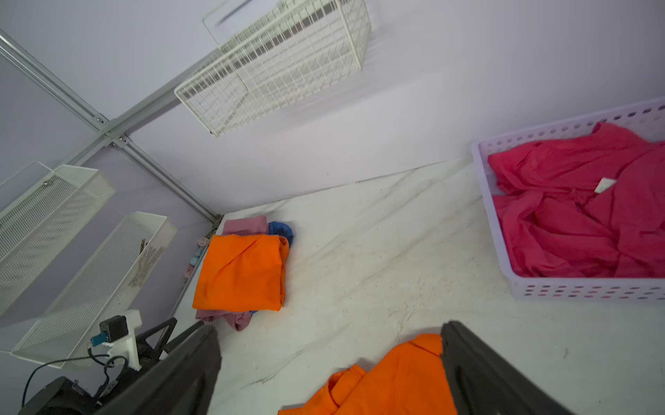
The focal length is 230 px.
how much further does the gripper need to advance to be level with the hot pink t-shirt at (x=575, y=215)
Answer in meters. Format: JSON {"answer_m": 0.224}
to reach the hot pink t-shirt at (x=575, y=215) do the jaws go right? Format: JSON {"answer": true}
